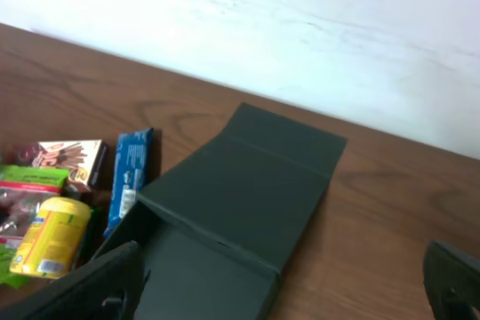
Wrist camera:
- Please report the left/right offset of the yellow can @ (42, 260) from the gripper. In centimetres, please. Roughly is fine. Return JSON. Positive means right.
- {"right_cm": -29}
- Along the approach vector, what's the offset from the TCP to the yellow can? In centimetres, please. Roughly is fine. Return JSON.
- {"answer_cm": 19}
